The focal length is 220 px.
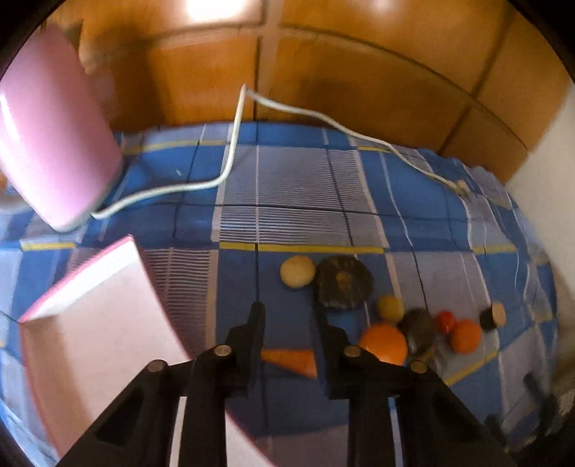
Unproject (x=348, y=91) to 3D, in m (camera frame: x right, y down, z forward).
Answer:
(0.096, -0.241, 0.262)

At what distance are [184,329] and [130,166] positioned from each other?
0.733ft

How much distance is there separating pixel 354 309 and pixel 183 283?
144 mm

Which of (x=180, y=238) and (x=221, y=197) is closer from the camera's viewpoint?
(x=180, y=238)

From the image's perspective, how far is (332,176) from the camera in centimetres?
25.4

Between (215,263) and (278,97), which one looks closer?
(215,263)

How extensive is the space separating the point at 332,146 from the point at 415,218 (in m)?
0.148

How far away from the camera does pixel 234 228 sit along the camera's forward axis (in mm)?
197

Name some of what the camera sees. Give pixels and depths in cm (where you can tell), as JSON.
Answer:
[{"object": "carrot", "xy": [291, 361], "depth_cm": 14.0}, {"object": "white cable", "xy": [230, 158]}]

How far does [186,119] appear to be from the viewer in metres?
0.278

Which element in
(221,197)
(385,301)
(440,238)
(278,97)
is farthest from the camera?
(278,97)

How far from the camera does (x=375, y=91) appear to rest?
258mm

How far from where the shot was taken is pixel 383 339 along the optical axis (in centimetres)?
13.7

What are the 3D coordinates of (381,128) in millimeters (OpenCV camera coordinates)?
(169, -215, 320)

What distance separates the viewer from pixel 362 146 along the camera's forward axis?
275 millimetres

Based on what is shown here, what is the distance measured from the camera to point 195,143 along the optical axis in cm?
24.8

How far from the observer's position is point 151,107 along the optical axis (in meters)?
0.243

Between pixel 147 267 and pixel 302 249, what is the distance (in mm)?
134
